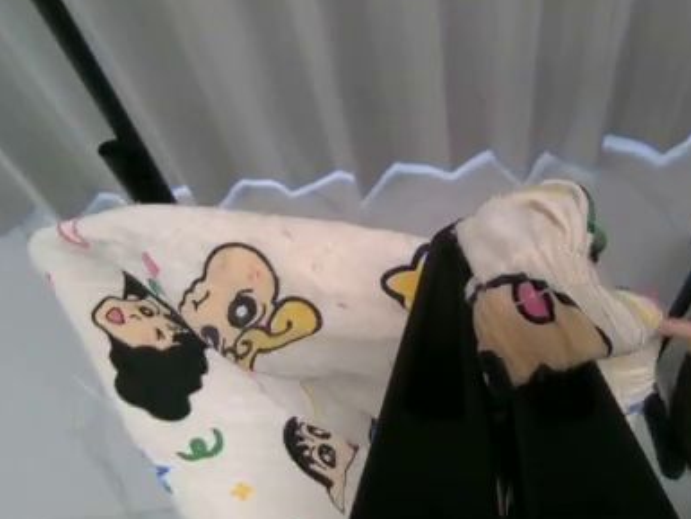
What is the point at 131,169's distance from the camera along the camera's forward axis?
65.8 cm

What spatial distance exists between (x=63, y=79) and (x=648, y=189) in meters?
1.390

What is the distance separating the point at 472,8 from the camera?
1152mm

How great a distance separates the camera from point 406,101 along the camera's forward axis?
137.5cm

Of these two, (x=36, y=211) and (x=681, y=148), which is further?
(x=36, y=211)

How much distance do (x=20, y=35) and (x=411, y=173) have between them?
0.903m

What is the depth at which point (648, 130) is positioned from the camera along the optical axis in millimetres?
1397

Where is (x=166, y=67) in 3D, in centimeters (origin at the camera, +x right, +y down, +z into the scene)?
(-38.0, -41.5, 130.9)

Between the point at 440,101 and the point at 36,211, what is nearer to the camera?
the point at 440,101

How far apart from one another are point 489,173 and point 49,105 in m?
1.055

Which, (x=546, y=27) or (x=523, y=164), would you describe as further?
(x=523, y=164)

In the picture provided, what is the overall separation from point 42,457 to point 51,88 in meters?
0.776

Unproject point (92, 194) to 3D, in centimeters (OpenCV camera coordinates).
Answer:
(-65.7, -17.1, 163.0)

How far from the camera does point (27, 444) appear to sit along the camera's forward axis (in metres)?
1.278

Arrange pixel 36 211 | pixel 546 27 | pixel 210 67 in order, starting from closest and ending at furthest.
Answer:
pixel 546 27, pixel 210 67, pixel 36 211

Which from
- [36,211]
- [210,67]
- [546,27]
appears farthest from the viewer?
[36,211]

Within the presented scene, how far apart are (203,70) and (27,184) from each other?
0.538 meters

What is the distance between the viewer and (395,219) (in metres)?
1.451

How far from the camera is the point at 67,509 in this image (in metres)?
1.179

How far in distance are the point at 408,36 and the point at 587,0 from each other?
37.4 cm

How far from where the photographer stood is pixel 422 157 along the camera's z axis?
151.1cm

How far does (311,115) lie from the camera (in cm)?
141.6

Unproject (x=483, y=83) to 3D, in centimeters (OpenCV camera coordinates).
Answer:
(32.4, -40.9, 131.5)
